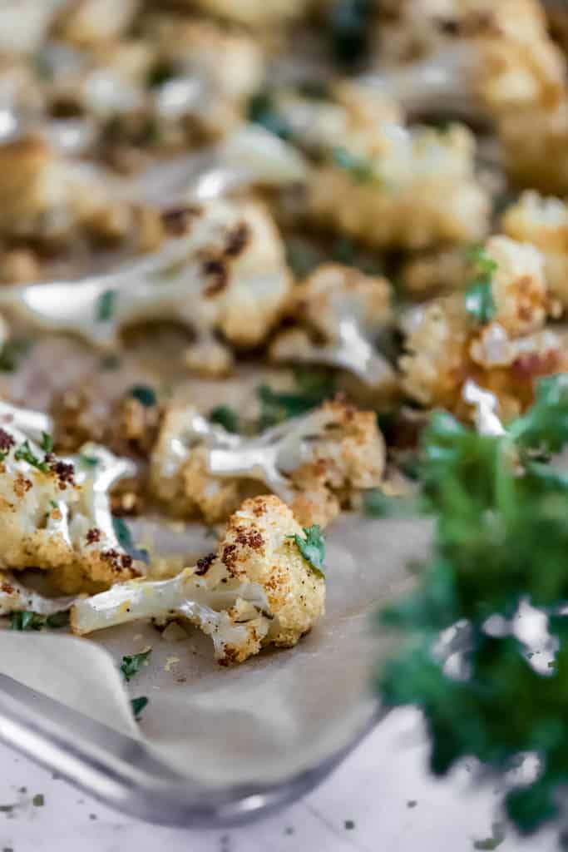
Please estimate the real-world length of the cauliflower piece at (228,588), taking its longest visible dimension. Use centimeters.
about 5.3 centimeters

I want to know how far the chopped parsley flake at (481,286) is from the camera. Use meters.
about 0.385 meters

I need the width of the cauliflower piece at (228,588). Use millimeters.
about 30 millimeters

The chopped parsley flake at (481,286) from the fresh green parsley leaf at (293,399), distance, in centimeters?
about 5.4 centimeters

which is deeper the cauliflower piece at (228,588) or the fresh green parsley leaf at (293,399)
the fresh green parsley leaf

